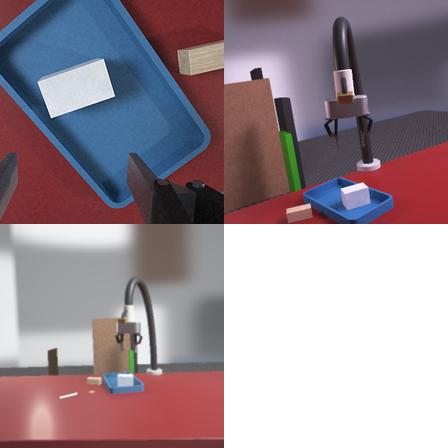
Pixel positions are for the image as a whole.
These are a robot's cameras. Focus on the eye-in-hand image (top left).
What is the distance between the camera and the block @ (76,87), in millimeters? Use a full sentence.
Relative to the camera, the block @ (76,87) sits at a depth of 242 millimeters.
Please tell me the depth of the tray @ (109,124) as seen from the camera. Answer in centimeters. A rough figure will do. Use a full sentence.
The camera sees the tray @ (109,124) at a depth of 31 centimeters.
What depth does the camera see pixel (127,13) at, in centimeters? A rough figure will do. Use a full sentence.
The distance between the lens and pixel (127,13) is 26 centimeters.
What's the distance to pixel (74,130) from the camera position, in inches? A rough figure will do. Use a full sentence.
Pixel (74,130) has a depth from the camera of 12 inches.
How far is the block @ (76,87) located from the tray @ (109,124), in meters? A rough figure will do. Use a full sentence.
The estimated distance from the tray @ (109,124) to the block @ (76,87) is 0.08 meters.
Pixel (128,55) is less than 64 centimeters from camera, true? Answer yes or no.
Yes.
